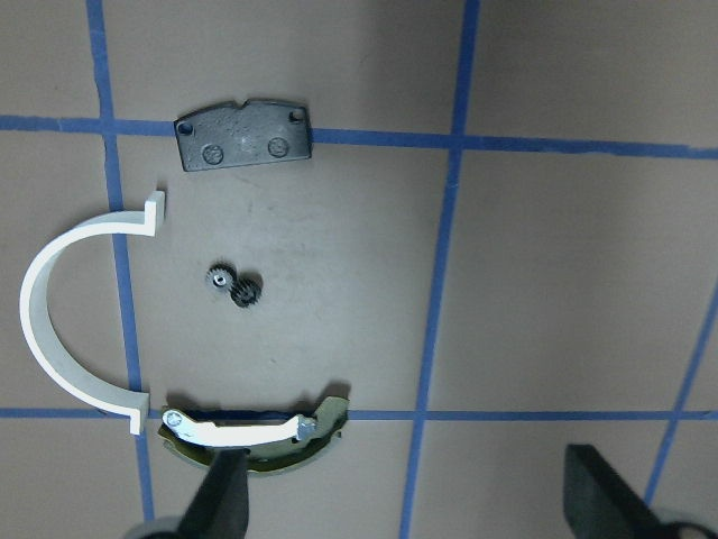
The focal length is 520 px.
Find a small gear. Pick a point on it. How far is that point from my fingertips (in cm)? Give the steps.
Where the fingertips would meet: pixel (402, 457), depth ≈ 16.0 cm
Small gear: pixel (220, 277), depth ≈ 39.5 cm
Ahead = object depth − fingertip depth = 39.5 − 16.0 = 23.5 cm
Right of the fingertips ≈ -12.1 cm
Down from the fingertips ≈ -5.1 cm
Total distance = √(ahead² + right² + down²) = √(23.5² + (-12.1)² + (-5.1)²) = 26.9 cm
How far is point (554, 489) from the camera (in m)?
0.499
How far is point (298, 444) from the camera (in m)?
0.442
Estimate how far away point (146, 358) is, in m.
0.421
